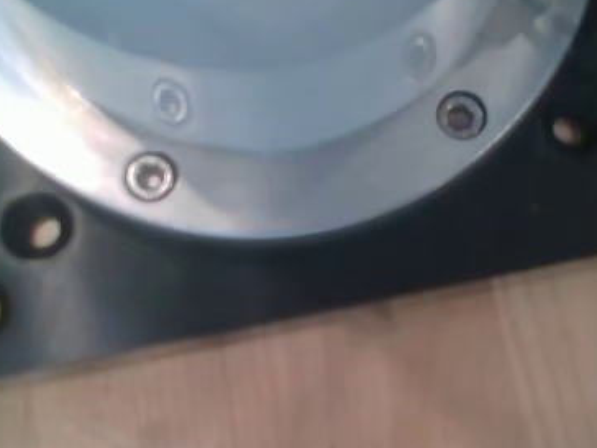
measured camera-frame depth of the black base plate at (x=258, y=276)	0.169 m
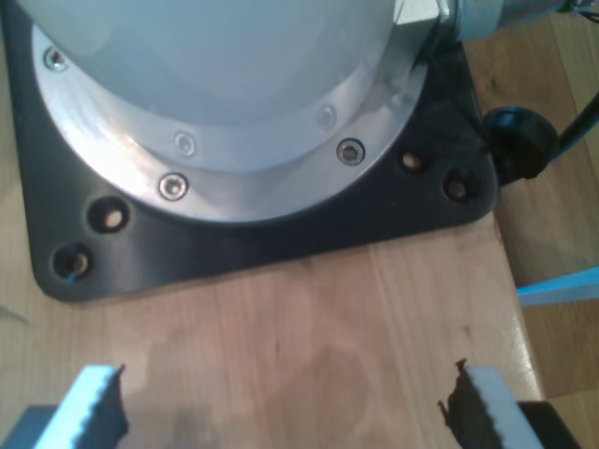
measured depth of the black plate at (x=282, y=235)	0.168 m
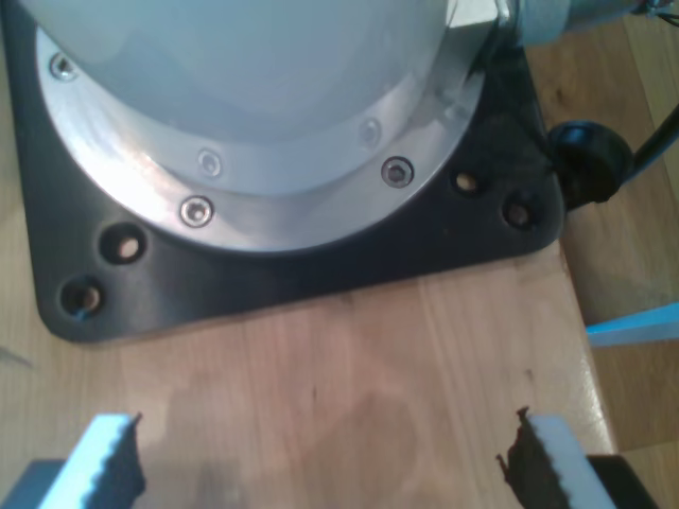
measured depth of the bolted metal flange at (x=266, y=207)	0.148 m
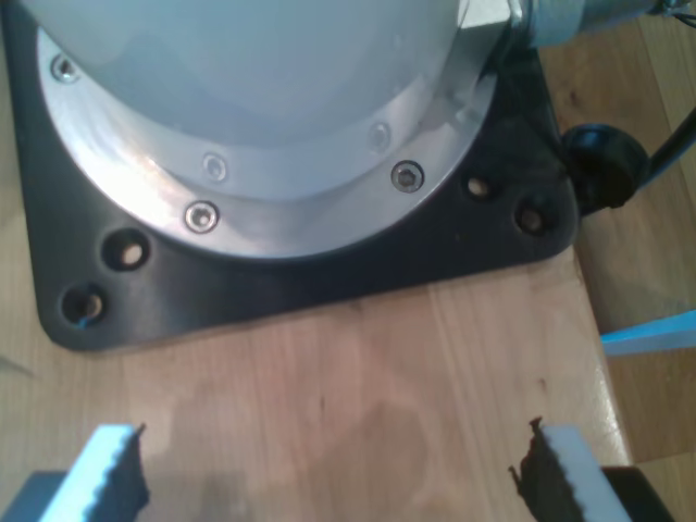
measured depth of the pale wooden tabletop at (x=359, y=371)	0.179 m
